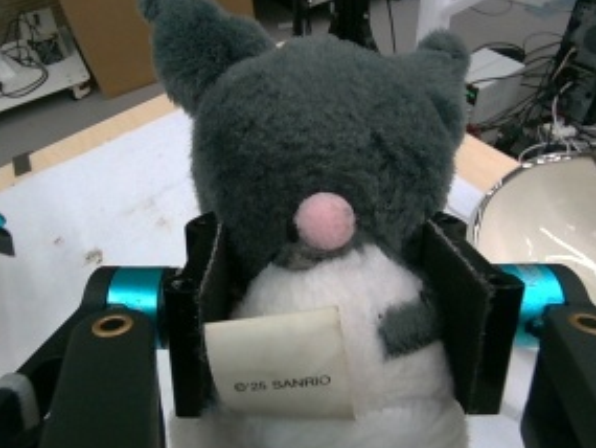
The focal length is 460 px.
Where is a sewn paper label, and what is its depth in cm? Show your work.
Pixel: (279, 363)
Edge pixels: (215, 378), (345, 362)
Size in pixels = sqrt((345 - 215)^2 + (378 - 362)^2) = 131 px
Real size: about 2.0 cm
Depth = focal length * real size / size in pixels = 460 * 2.0 / 131 = 7.0 cm
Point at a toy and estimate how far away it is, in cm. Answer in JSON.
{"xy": [331, 120], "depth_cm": 7.9}
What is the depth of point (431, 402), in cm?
7.6
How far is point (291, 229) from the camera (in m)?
0.08
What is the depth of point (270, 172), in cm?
7.9
